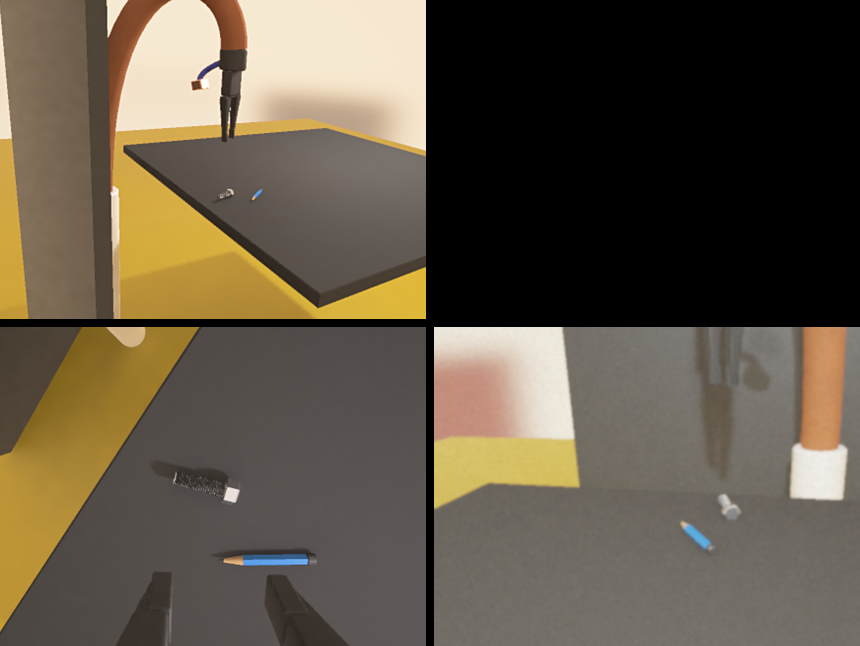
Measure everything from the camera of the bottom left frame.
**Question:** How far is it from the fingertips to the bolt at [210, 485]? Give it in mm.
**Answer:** 148

